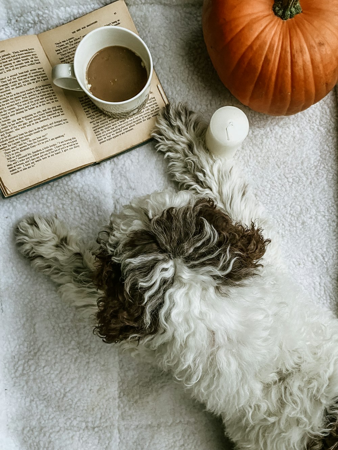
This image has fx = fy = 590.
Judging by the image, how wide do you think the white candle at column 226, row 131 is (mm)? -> 45 mm
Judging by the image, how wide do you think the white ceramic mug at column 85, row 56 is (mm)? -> 95 mm
